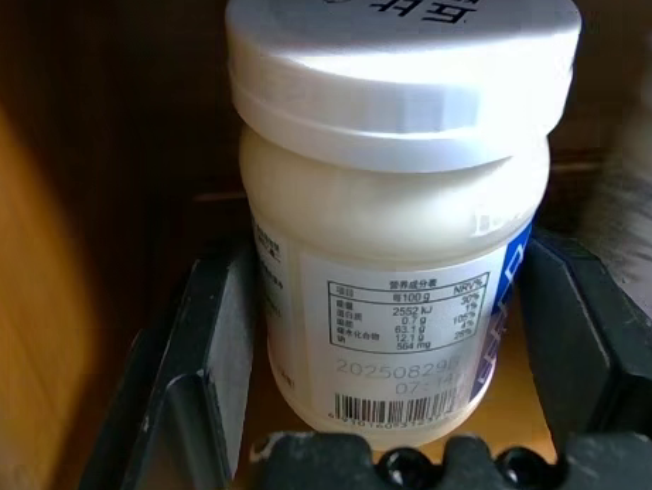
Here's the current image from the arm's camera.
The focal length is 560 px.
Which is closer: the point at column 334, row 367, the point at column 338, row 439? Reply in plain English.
The point at column 338, row 439 is in front.
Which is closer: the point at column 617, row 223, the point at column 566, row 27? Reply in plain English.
The point at column 566, row 27 is in front.
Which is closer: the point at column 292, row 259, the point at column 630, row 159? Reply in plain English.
The point at column 292, row 259 is in front.
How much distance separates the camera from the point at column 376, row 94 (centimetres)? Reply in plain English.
Depth: 6.2 cm.
